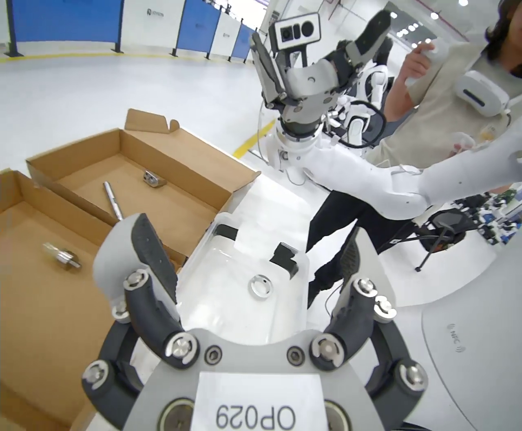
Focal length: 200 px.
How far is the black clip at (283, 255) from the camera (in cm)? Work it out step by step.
Actual span ≈ 6.2 cm
Endpoints: (275, 249), (298, 268)
Span in the image = √((298 - 275)² + (268 - 249)²) = 30 px
Distance from the camera = focal length × actual span / span in the image = 200 × 6.2 / 30 = 41.3 cm
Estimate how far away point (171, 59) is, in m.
3.199
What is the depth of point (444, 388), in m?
0.212
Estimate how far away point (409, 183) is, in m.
0.431
